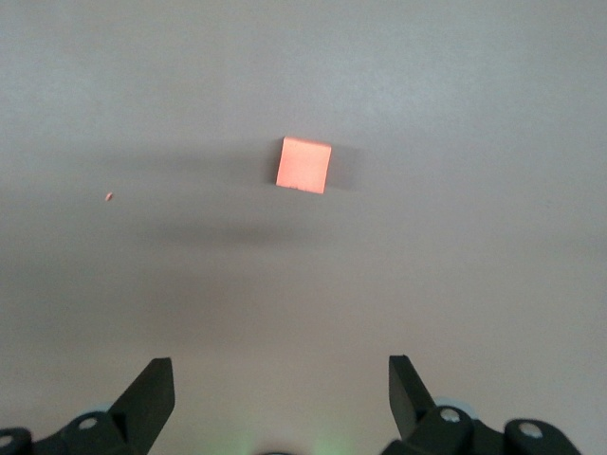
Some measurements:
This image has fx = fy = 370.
the orange block at column 303, row 164 sideways correction:
Right by 1.1 centimeters.
Fingers up or down in cam image for the orange block at column 303, row 164:
Up.
the orange block at column 303, row 164 depth value:
47.2 centimeters.
